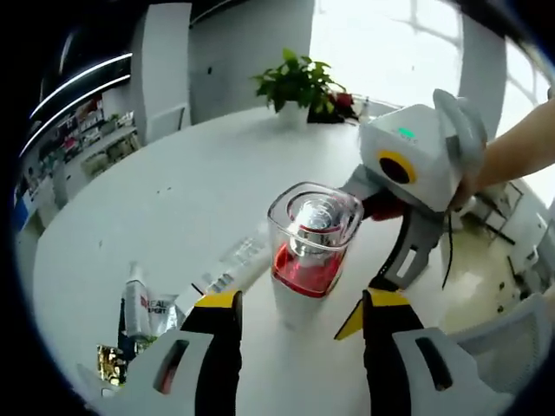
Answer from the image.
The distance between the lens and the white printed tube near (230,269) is 205 mm.
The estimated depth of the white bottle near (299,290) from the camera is 97 mm.
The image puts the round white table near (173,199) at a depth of 340 mm.
